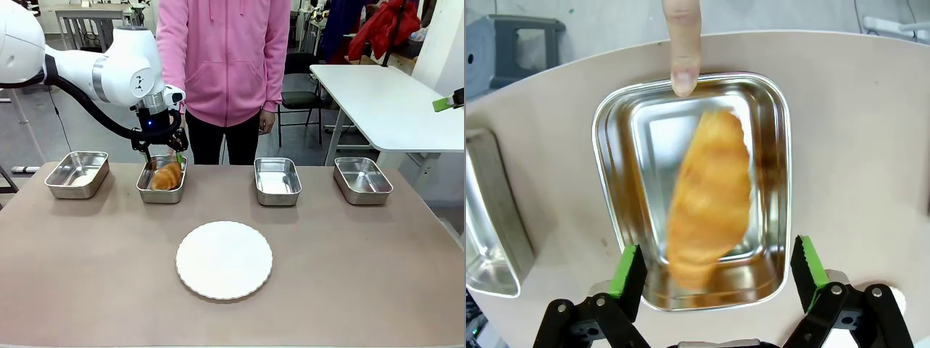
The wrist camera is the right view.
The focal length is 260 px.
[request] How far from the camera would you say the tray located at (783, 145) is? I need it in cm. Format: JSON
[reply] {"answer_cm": 16.7}
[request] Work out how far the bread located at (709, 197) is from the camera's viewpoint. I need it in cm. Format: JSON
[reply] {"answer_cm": 16.7}
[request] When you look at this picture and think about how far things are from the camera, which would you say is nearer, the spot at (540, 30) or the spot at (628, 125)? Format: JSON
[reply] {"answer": "spot at (628, 125)"}
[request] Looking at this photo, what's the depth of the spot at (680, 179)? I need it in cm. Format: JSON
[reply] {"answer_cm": 17.5}
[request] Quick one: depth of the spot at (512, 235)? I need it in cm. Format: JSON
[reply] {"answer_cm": 21.7}
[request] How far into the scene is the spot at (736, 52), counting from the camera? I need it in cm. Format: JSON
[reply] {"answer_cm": 19.2}
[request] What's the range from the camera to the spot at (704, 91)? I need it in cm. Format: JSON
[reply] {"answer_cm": 19.7}
